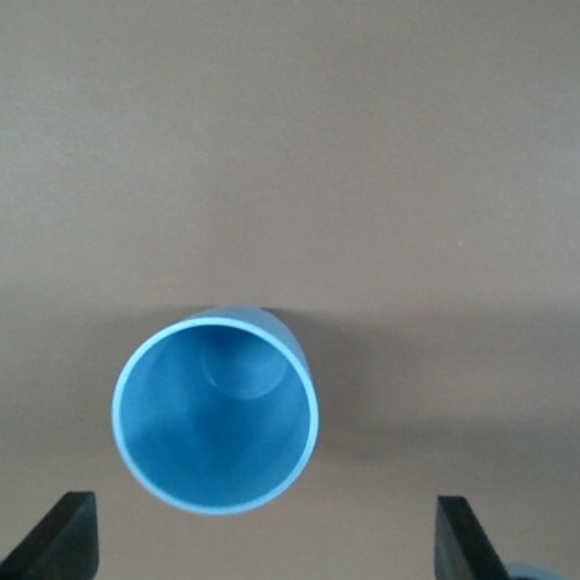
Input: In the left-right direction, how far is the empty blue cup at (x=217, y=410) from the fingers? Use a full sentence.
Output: The left-right offset of the empty blue cup at (x=217, y=410) with respect to the end effector is 3.7 cm to the left.
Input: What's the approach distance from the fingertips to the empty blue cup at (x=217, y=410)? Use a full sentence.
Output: Along the tool axis, the empty blue cup at (x=217, y=410) sits beyond the tool tip by 15.0 cm.
